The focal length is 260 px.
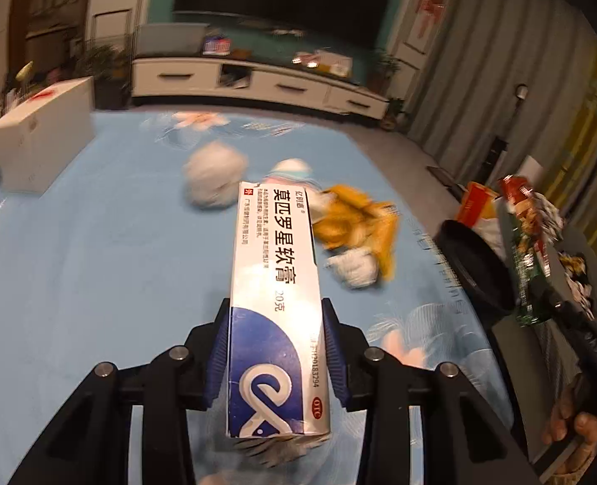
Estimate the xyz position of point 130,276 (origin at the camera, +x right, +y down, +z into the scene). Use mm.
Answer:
(-159, 33, 205)

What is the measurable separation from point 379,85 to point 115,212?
2388mm

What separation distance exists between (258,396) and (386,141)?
229.8cm

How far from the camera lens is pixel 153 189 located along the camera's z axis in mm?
291

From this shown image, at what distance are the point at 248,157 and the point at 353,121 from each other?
1.993 metres

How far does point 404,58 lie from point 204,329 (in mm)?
2732

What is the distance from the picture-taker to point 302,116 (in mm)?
1811

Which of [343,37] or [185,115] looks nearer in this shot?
[185,115]

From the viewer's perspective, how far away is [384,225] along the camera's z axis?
271 mm

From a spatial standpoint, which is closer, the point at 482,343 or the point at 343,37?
the point at 482,343

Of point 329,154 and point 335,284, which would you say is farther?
point 329,154

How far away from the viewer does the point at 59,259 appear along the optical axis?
18.2cm

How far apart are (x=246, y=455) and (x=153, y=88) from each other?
73.89 inches

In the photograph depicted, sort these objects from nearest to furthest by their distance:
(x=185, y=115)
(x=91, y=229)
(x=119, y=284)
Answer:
(x=119, y=284), (x=91, y=229), (x=185, y=115)

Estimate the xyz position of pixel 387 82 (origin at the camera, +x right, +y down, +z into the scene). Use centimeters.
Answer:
(87.5, -149.4, 197.3)

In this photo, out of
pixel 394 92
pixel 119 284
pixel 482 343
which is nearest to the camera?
pixel 119 284

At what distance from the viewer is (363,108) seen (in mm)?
1917

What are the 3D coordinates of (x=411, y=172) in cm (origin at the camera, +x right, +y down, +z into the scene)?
(83.9, -50.5, 171.2)

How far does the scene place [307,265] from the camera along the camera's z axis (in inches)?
4.93

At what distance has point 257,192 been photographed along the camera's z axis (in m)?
0.149

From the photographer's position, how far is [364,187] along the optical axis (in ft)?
1.443

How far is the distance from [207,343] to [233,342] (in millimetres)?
14

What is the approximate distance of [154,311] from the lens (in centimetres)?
19.3
